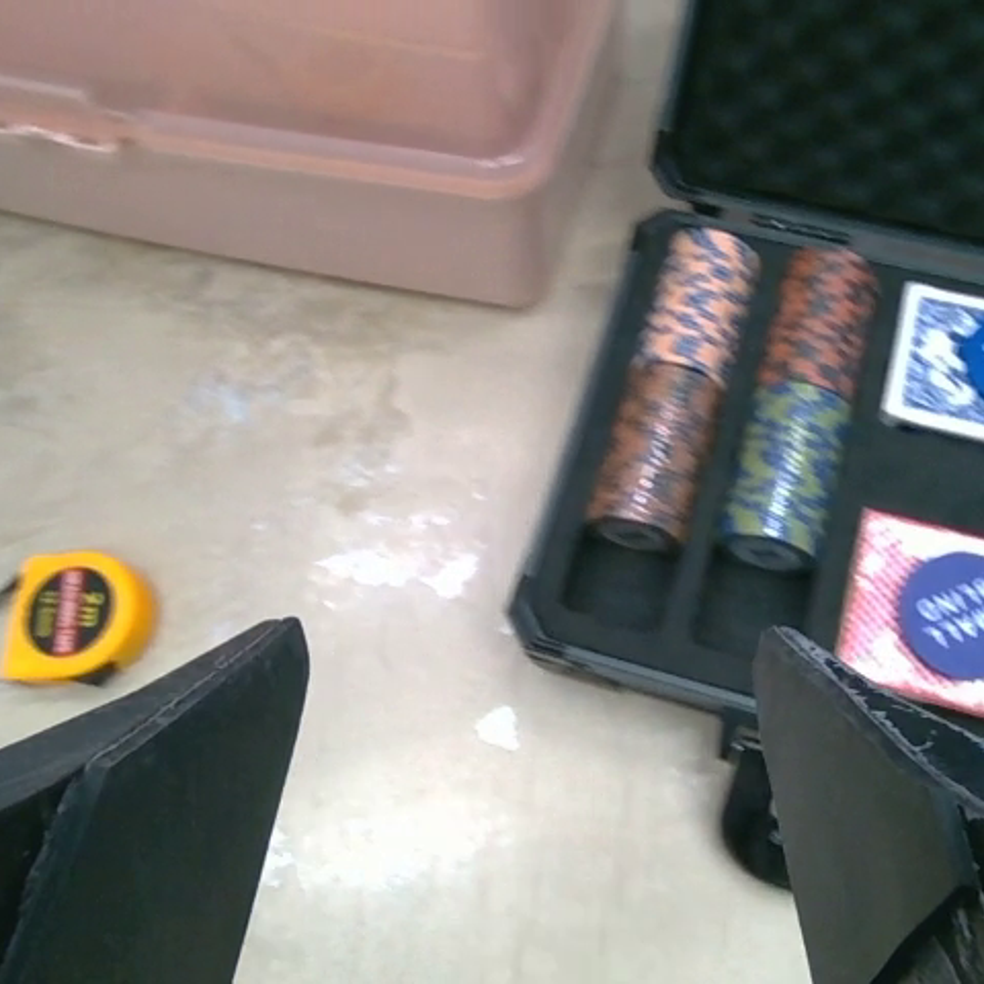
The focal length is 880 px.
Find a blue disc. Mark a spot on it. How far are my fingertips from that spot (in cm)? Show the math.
Where the fingertips would meet: pixel (527, 644), depth ≈ 14.8 cm
Blue disc: pixel (962, 595), depth ≈ 31.7 cm
Forward = object depth - fingertip depth = 31.7 - 14.8 = 16.9 cm
Right of the fingertips ≈ 14.8 cm
Down from the fingertips ≈ 1.0 cm
Distance = √(forward² + right² + down²) = √(16.9² + 14.8² + 1.0²) = 22.5 cm
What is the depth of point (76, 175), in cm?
41.2
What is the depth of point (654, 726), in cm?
37.0
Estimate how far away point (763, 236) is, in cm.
39.1
